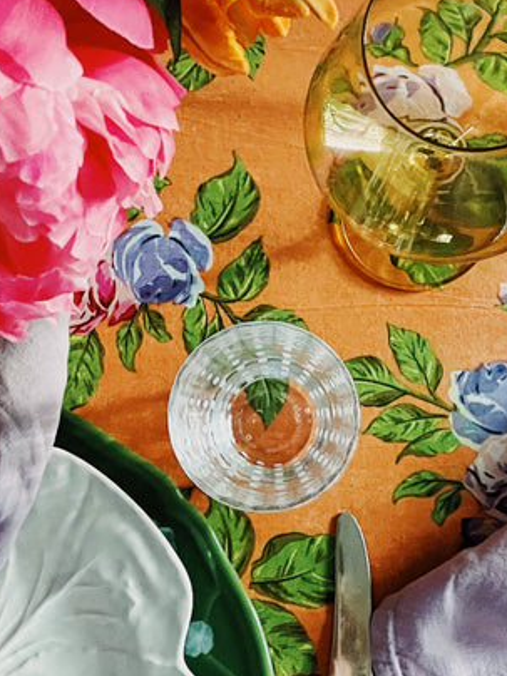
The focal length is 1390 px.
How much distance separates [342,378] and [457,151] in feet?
0.53

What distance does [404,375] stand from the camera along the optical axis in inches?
25.9

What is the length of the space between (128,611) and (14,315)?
13.0 inches

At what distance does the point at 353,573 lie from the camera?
0.64 m

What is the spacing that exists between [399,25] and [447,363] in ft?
0.53

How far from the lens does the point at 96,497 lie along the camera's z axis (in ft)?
1.99

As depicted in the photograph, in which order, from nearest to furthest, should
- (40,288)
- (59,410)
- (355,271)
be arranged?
(40,288), (59,410), (355,271)

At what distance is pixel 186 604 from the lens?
1.99 ft

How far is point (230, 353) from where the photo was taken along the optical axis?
2.12 ft

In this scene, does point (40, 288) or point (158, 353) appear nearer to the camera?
point (40, 288)

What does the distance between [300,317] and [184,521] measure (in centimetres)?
11

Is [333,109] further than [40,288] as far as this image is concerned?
Yes

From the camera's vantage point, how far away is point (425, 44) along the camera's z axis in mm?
616

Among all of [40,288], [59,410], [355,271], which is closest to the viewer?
[40,288]

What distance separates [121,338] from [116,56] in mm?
371

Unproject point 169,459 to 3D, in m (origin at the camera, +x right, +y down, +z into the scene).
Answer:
(-0.04, 0.06, 0.65)

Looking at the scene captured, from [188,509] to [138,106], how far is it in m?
0.36

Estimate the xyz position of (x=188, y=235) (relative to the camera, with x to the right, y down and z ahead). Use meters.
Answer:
(-0.03, -0.05, 0.66)

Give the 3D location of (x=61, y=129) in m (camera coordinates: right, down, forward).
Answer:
(-0.04, -0.04, 0.26)

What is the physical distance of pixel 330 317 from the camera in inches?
25.9

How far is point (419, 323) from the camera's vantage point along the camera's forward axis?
66cm

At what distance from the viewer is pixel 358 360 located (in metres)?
0.66

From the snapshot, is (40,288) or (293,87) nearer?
(40,288)
